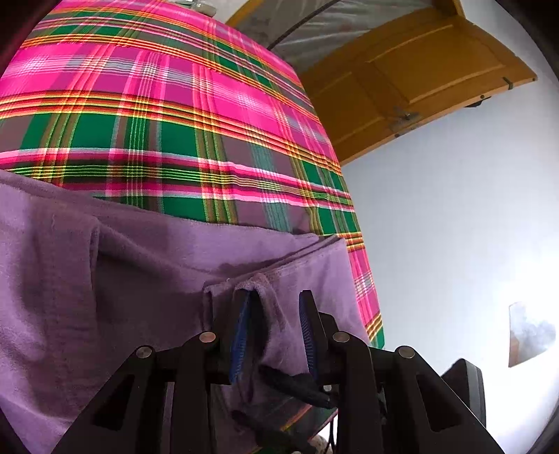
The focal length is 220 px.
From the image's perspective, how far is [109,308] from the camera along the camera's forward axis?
7.6cm

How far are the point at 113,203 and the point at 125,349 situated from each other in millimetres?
82

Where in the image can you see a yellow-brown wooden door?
[419, 77]

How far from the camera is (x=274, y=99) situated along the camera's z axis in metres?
0.31

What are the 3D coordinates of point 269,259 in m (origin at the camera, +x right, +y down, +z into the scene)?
(-0.007, 0.015, 0.167)

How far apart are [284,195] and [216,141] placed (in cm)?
9.6

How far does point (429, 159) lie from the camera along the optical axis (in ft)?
3.04

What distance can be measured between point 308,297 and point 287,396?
0.300 feet

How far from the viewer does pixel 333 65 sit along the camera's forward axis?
1179 mm

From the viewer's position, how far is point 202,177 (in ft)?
0.54

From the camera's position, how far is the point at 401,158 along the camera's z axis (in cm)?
104.5

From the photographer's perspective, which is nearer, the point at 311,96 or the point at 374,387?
the point at 374,387

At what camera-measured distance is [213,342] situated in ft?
0.24

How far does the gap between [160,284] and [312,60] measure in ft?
6.37

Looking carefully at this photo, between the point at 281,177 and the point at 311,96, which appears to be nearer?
the point at 281,177

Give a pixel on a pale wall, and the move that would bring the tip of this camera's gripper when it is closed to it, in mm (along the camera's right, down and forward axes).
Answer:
[453,216], offset (924, -161, 725)

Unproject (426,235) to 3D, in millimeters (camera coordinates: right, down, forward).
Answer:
(797, -24, 969)

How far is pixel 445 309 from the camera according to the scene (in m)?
0.86

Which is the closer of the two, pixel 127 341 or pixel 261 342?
pixel 127 341
